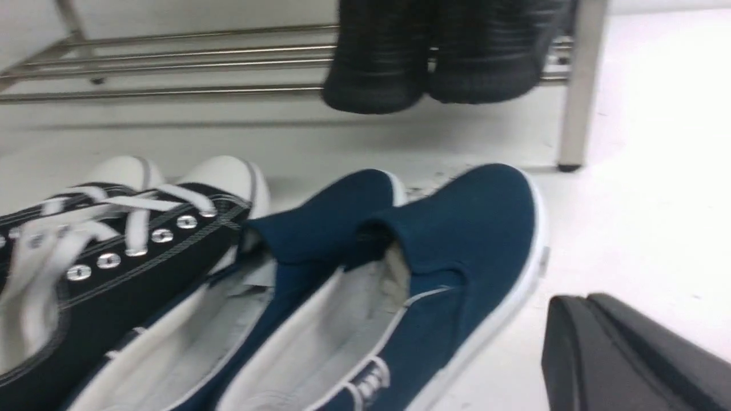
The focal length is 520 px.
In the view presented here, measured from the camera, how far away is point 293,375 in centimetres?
22.9

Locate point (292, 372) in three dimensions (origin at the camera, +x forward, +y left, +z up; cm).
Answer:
(22.9, 3.3, -7.2)

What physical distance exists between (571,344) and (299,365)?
155 millimetres

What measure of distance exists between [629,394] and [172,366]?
0.825 feet

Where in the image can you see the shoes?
(456, 228)

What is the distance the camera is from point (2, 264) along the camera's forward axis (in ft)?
1.022

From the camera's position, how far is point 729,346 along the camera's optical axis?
27.0 centimetres

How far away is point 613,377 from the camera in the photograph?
0.090 meters

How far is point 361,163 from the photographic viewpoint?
0.466m

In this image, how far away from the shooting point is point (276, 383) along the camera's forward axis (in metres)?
0.224

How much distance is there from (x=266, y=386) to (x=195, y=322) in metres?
0.090

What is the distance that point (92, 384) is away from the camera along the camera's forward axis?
0.800 feet

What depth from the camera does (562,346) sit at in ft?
0.342

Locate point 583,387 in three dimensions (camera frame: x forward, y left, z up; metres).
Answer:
(0.088, -0.037, -0.030)
